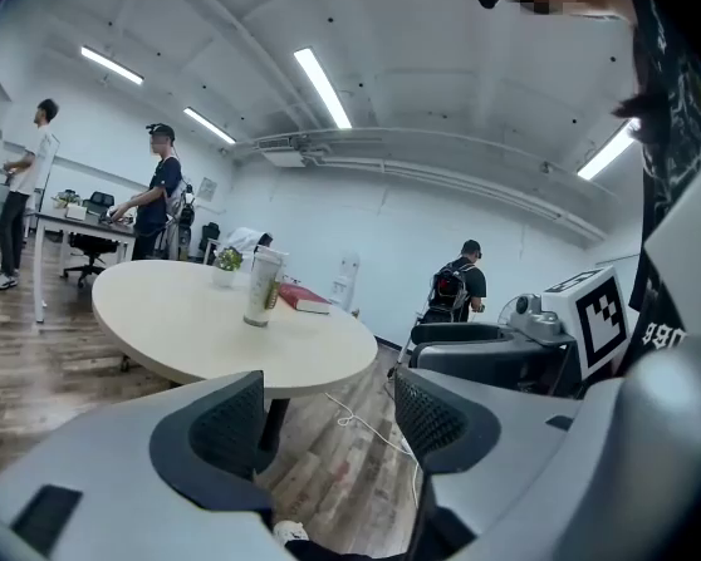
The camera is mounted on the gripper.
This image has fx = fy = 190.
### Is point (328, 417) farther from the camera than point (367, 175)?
no

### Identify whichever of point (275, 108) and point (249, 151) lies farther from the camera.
point (249, 151)

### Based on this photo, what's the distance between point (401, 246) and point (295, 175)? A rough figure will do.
10 feet

